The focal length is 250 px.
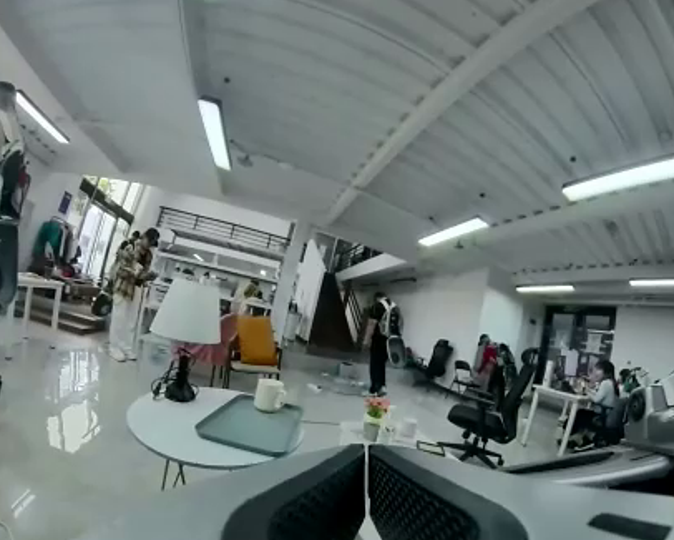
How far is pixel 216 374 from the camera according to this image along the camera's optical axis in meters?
2.70

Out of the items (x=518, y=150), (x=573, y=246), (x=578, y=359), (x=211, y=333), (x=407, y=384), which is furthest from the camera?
(x=407, y=384)

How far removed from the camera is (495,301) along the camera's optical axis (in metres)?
4.48

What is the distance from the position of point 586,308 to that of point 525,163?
440.4 centimetres

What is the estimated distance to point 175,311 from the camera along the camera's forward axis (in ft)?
2.08

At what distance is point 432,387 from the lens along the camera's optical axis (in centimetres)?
452.1

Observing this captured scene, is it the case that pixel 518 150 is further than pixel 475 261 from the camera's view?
No

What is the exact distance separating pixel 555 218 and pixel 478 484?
3626mm

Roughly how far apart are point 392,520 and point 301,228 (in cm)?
457.9

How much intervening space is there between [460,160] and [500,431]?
2.60 meters

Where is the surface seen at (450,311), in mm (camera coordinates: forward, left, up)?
(4837, -2359, -807)

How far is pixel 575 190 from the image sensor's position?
5.276 ft

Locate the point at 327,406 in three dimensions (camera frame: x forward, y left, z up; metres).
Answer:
(2.598, 0.132, -1.547)

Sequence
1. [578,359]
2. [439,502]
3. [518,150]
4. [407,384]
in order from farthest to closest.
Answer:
[407,384], [578,359], [518,150], [439,502]

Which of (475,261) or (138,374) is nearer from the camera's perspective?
(138,374)

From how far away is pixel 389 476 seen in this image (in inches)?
2.82

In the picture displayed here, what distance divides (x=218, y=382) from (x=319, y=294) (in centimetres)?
380.9

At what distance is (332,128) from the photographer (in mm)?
2562

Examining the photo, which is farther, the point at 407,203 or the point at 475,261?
the point at 475,261

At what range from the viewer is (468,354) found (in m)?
4.26

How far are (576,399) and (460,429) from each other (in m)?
1.39

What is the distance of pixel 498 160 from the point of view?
2213 millimetres

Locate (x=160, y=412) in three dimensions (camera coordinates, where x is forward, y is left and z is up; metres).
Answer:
(0.523, 0.476, -0.345)
